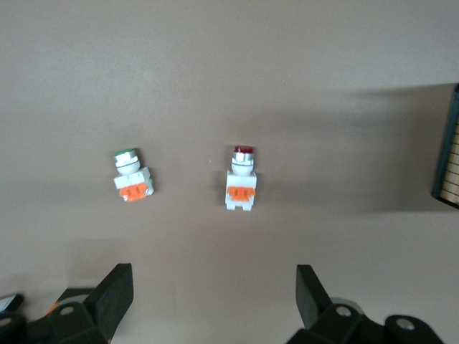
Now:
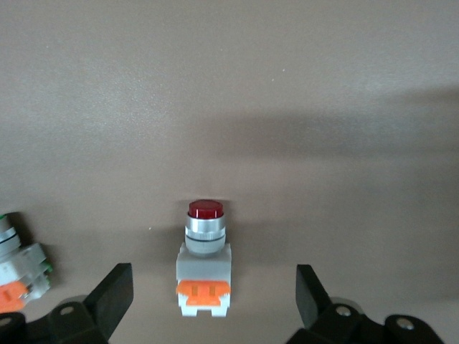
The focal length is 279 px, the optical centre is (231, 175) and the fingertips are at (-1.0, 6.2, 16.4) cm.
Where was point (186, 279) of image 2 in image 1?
[232, 185]
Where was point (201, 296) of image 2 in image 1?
[239, 195]
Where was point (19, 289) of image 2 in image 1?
[144, 187]
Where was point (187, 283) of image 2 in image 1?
[232, 187]
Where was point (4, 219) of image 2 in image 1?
[133, 151]
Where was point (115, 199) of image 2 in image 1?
[191, 143]
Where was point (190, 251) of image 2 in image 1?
[234, 171]
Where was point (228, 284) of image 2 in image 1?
[253, 190]
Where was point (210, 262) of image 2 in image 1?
[244, 177]
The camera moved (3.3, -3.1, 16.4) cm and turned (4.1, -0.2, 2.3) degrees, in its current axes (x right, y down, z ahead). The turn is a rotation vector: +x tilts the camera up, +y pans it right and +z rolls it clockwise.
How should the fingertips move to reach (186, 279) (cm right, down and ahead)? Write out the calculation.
In image 1: (232, 185)
Lens distortion: small
With the camera's turn undone = (232, 185) rotated by (-4.1, 0.2, -2.3) degrees = (234, 205)
Disparity in y = 205 - 279 = -74 px
Pixels from centre = 205 - 175 = 30 px
Depth = (focal length * move down - pixels from centre * move ahead) / disparity = (279 * (-3.1) - 30 * 16.4) / (-74) = (-864.9 - 492) / (-74) = -1356.9 / (-74) = 18.3 cm
Right of the camera = (x - centre x) * depth / focal length = (186 - 231) * 18.3 / 279 = -3.0 cm
Down from the camera = (y - centre y) * depth / focal length = (279 - 175) * 18.3 / 279 = 6.8 cm
From the fingertips = (right, down, depth) - fingertips = (-3.0, 6.8, 18.3) - (-1.0, 6.2, 16.4) = (-2.0, 0.6, 1.9) cm
Between the fingers? no
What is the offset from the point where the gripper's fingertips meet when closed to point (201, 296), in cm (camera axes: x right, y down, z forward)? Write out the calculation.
In image 1: (239, 195)
Lens distortion: small
With the camera's turn undone = (239, 195) rotated by (-4.1, 0.2, -2.3) degrees = (241, 215)
Disparity in y = 215 - 296 = -81 px
Pixels from centre = 215 - 175 = 40 px
Depth = (focal length * move down - pixels from centre * move ahead) / disparity = (279 * (-3.1) - 40 * 16.4) / (-81) = (-864.9 - 656) / (-81) = -1520.9 / (-81) = 18.8 cm
Right of the camera = (x - centre x) * depth / focal length = (201 - 231) * 18.8 / 279 = -2.0 cm
Down from the camera = (y - centre y) * depth / focal length = (296 - 175) * 18.8 / 279 = 8.2 cm
From the fingertips = (right, down, depth) - fingertips = (-2.0, 8.2, 18.8) - (-1.0, 6.2, 16.4) = (-1.0, 2.0, 2.4) cm
Between the fingers? no
